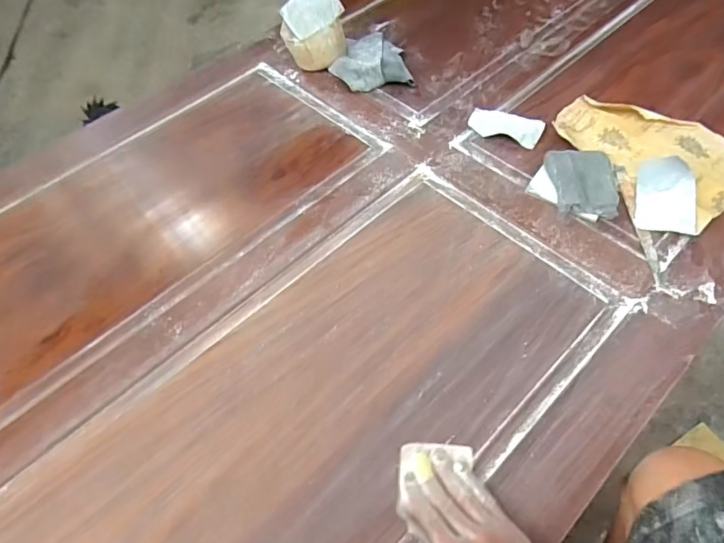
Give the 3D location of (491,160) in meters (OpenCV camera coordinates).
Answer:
(0.187, -0.159, 0.691)

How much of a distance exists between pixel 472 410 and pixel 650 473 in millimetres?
169

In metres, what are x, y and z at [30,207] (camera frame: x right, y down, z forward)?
(-0.472, -0.091, 0.742)

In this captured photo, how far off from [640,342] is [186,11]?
185.4cm

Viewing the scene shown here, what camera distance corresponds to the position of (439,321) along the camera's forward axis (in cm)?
55.5

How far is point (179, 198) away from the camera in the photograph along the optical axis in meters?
0.71

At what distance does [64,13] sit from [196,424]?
1.88 meters

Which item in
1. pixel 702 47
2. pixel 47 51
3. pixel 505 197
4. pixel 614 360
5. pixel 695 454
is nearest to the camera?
pixel 695 454

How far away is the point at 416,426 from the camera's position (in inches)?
19.37

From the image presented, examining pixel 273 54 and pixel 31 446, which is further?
pixel 273 54

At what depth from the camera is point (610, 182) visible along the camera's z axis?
613mm

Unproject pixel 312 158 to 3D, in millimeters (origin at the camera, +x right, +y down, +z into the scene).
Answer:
(-71, -166, 728)

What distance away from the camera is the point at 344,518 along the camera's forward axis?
1.496ft

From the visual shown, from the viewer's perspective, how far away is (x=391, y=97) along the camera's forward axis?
0.79 metres

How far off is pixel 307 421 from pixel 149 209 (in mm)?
391

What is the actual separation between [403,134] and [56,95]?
1.31 meters

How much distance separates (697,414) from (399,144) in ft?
2.35

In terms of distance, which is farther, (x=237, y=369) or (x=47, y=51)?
(x=47, y=51)

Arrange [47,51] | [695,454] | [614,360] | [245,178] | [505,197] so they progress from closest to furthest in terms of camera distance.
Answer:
[695,454] < [614,360] < [505,197] < [245,178] < [47,51]

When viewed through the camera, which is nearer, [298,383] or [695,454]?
[695,454]

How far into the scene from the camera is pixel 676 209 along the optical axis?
596 millimetres

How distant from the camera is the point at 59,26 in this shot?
176.6 centimetres

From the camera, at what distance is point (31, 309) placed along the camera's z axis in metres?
0.66
